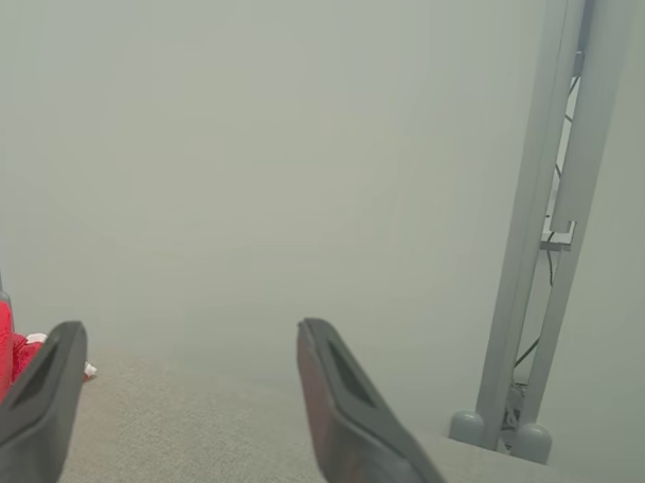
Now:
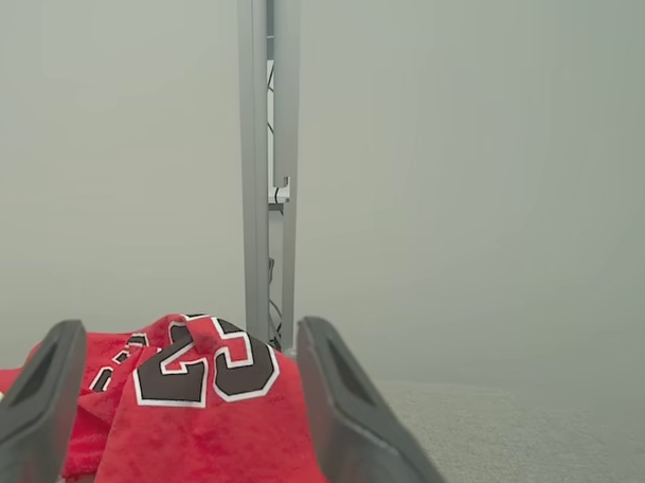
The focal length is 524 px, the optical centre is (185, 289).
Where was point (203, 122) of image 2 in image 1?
[473, 147]
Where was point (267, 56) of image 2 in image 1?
[574, 73]
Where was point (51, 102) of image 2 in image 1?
[295, 113]
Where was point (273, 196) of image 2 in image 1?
[549, 236]
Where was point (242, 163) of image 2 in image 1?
[513, 199]
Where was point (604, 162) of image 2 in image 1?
out of view
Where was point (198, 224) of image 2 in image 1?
[442, 261]
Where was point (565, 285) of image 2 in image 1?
out of view
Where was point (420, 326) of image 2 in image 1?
out of view
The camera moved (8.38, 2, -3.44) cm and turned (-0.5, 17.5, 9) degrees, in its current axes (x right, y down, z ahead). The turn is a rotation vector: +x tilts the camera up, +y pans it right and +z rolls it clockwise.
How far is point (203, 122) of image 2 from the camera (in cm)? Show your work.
In image 1: (473, 147)
Lens distortion: small
Without the rotation = (473, 147) rotated by (0.5, -17.5, -9) degrees = (268, 129)
Shift in x = 268 − 203 = 65 px
Pixels from centre = 268 − 185 = 83 px
Depth = (focal length × move right − pixels from centre × move ahead) ÷ shift = (524 × 8.38 − 83 × (-3.44)) ÷ 65 = (4391.12 − (-285.52)) ÷ 65 = 4676.64 ÷ 65 = 71.9 cm
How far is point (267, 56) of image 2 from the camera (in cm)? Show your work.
In image 1: (574, 73)
Lens distortion: too large to triangulate
Depth by eye ≈ 67.3 cm
